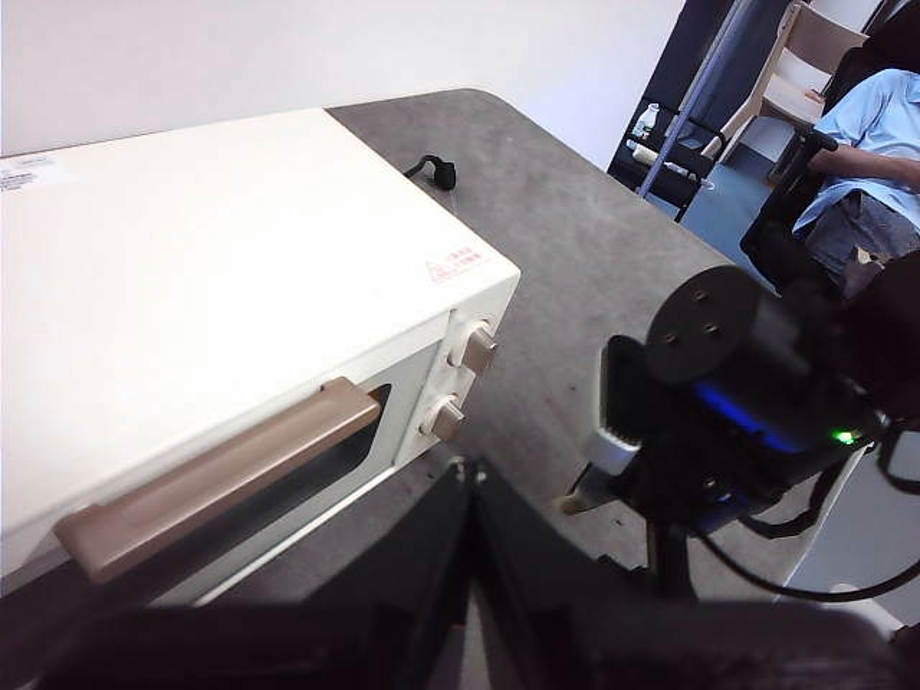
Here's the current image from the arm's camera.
Is the brown door handle small enough across to fit a 0.42 inches opening? Yes or no?
No
length the brown door handle please
Report lengths in inches. A rough figure will do.
5 inches
